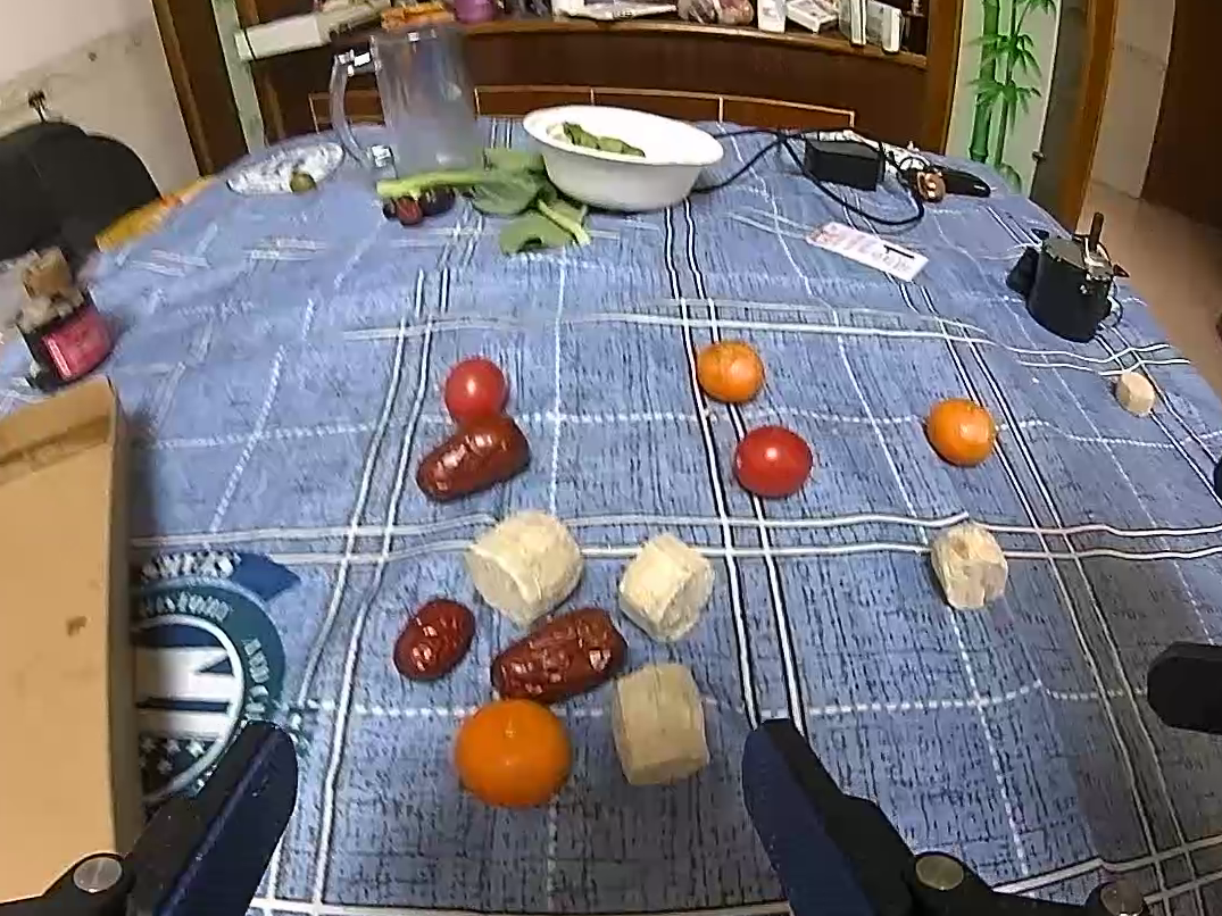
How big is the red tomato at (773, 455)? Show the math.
Real span ≈ 2.9 cm
Edge pixels: (773, 425), (773, 498)
Apparent span = 498 - 425 = 73 px
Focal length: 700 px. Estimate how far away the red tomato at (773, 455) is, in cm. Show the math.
Depth = focal length * real span / apparent span = 700 * 2.9 / 73 = 27.8 cm
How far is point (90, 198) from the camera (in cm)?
108.0
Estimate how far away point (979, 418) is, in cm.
27.0
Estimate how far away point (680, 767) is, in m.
0.19
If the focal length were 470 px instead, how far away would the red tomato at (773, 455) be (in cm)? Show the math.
Depth = focal length * real span / apparent span = 470 * 2.9 / 73 = 18.7 cm
